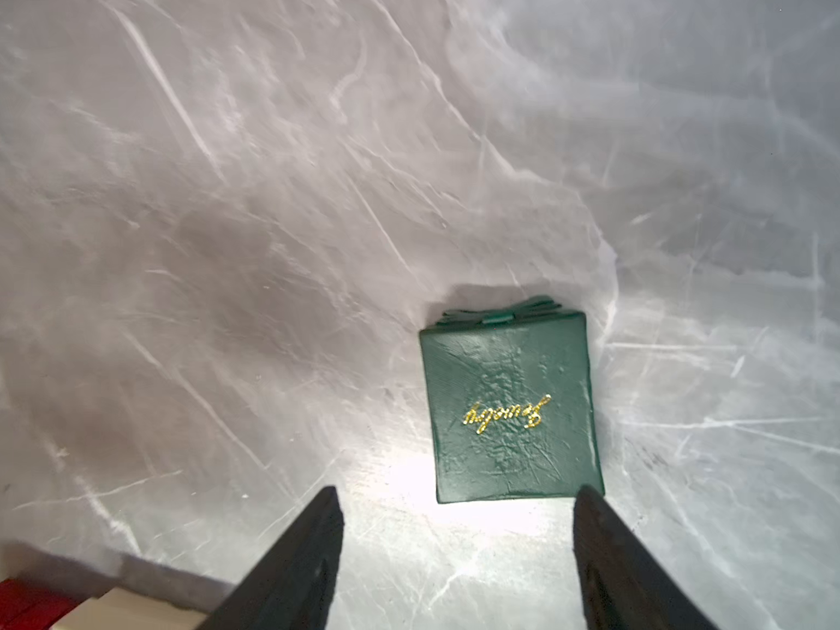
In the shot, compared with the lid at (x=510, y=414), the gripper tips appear lower.
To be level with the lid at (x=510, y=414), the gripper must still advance 0.081m.
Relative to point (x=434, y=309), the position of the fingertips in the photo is lower.
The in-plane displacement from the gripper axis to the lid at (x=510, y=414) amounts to 0.026m right and 0.046m down.
